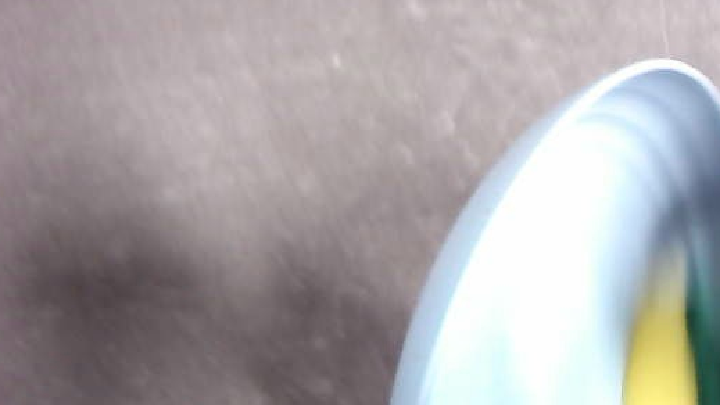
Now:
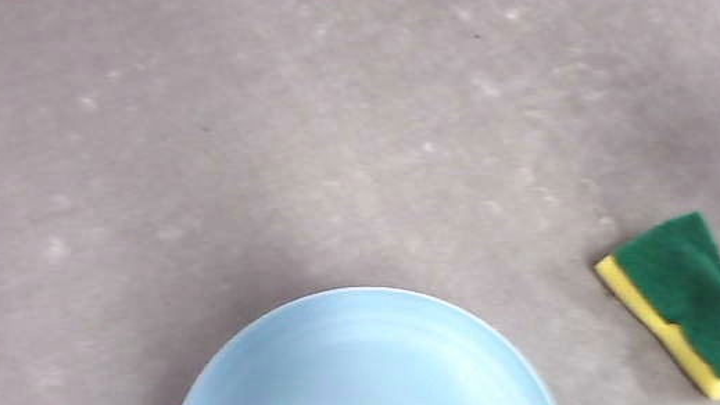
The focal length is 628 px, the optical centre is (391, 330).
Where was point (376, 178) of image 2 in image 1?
[261, 83]
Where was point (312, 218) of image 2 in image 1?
[170, 120]
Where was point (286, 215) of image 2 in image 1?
[132, 109]
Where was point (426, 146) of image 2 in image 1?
[328, 55]
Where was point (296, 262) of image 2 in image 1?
[141, 178]
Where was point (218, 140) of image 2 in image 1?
out of view
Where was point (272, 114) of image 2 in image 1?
out of view
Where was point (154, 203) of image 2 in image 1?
out of view
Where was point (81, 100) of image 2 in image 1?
out of view
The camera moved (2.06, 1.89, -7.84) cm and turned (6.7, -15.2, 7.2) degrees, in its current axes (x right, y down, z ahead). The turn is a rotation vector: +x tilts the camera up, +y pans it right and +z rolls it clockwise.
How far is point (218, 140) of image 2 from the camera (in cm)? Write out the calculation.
Same point in image 1: out of view, so can't triangulate
Depth by eye ≈ 44.9 cm
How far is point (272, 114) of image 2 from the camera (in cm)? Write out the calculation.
Same point in image 1: out of view, so can't triangulate
Depth by eye ≈ 46.2 cm
